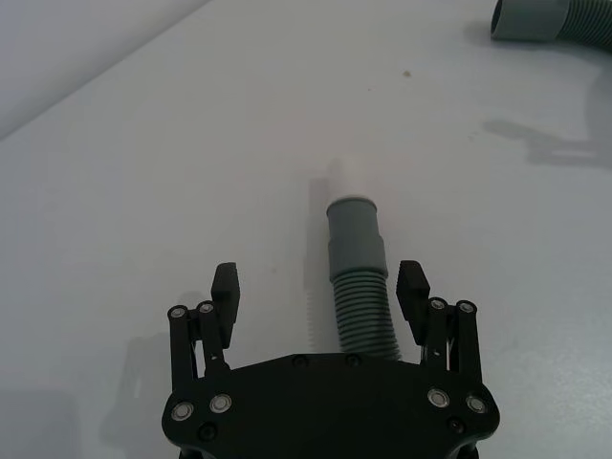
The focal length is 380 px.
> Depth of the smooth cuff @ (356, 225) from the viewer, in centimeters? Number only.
17.4
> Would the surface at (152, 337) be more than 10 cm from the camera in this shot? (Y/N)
Y.
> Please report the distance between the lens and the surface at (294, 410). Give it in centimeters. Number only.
8.8
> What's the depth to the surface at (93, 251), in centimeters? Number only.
20.1
